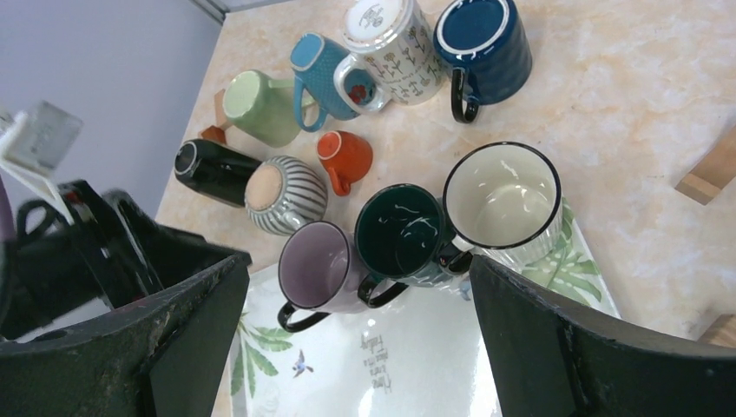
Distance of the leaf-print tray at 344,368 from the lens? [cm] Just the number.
42.3

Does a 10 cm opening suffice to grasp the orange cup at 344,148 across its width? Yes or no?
Yes

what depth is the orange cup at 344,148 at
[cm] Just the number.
45.0

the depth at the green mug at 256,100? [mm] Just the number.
496

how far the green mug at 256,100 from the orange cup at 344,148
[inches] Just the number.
5.8

